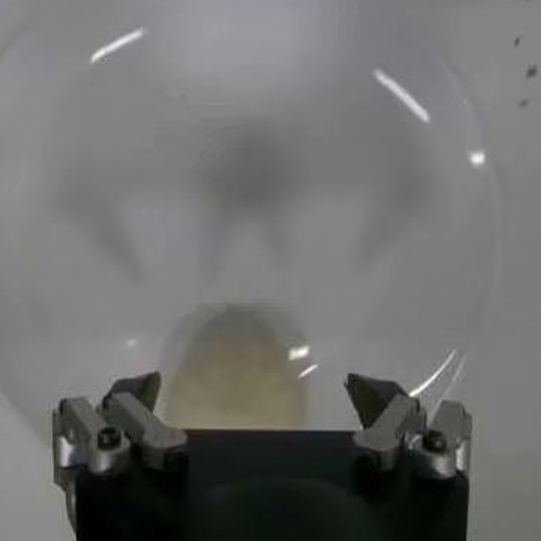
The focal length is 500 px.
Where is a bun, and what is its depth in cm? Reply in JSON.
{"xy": [224, 364], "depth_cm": 30.8}
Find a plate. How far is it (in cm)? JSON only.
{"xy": [47, 215], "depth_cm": 29.3}
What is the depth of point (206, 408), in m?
0.308
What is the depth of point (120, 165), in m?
0.299
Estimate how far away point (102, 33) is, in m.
0.284
